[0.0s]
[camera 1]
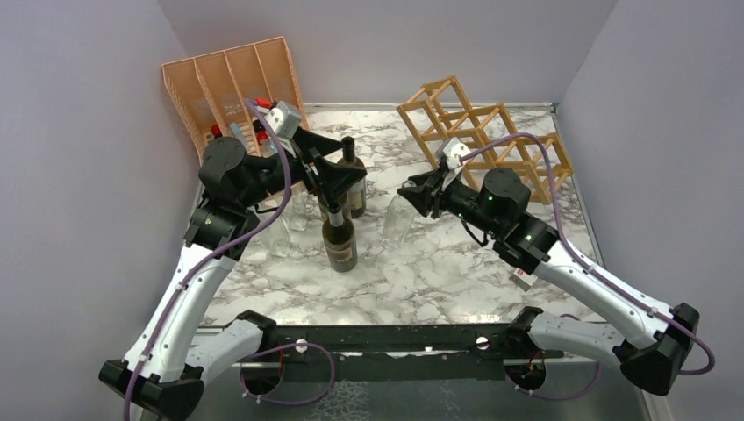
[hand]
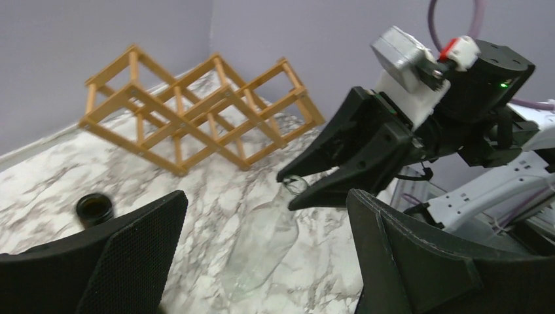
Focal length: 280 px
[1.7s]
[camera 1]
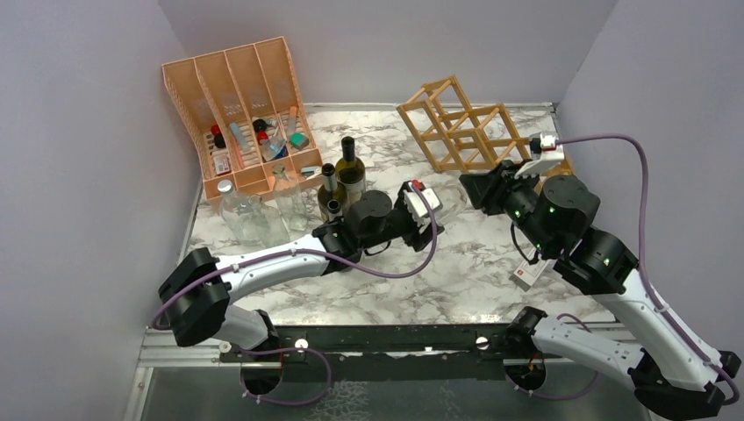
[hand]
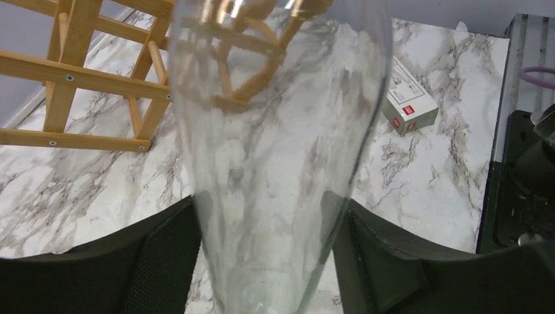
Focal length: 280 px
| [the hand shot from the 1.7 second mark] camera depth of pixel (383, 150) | 38.9 centimeters |
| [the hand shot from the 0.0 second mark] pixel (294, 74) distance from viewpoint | 61.5 centimeters |
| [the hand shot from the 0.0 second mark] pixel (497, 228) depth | 78.1 centimeters |
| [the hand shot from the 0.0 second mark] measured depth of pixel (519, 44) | 57.7 centimeters |
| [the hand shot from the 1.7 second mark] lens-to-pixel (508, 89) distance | 41.5 centimeters |
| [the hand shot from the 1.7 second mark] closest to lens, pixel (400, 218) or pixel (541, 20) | pixel (400, 218) |
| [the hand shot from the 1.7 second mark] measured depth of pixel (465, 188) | 35.2 centimeters |
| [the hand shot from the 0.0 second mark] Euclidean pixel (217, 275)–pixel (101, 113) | 34.3 centimeters |
